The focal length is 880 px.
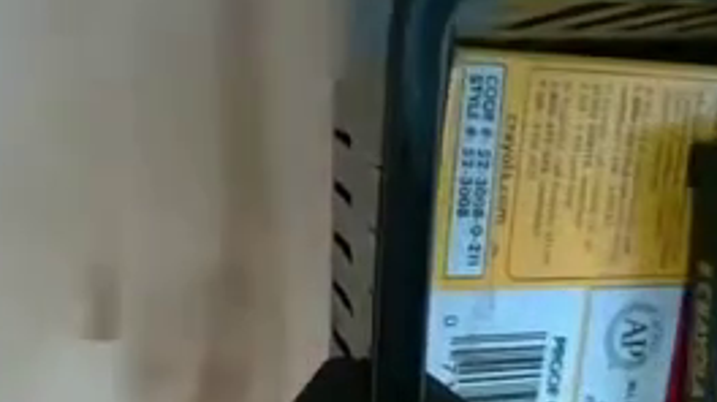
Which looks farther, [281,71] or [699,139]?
[281,71]

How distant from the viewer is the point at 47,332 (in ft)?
0.850

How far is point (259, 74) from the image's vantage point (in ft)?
0.915

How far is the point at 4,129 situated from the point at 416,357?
0.198 metres

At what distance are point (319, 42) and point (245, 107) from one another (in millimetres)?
32

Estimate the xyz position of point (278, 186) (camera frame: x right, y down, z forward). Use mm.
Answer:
(-26, -4, 285)

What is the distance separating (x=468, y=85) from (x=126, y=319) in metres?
0.175

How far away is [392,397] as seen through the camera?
0.292 feet

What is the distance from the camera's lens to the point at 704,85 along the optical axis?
0.444ft

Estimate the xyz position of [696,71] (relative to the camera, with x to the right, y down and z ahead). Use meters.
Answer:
(0.049, -0.019, 0.135)

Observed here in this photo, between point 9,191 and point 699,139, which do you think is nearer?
point 699,139

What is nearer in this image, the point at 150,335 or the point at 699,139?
the point at 699,139

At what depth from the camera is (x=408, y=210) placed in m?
0.087

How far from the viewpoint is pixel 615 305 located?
5.34 inches

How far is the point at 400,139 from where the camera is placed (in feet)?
0.282

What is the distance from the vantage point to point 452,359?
128 mm

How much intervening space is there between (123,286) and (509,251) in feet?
0.548

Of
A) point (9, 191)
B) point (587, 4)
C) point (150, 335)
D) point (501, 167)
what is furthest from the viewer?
point (150, 335)

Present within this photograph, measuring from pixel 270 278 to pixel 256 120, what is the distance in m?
0.051

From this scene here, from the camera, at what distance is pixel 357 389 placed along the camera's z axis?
0.305 ft

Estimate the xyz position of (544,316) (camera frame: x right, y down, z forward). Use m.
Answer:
(0.027, 0.017, 0.133)

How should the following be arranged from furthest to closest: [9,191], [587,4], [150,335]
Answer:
1. [150,335]
2. [9,191]
3. [587,4]

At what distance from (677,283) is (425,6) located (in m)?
0.073
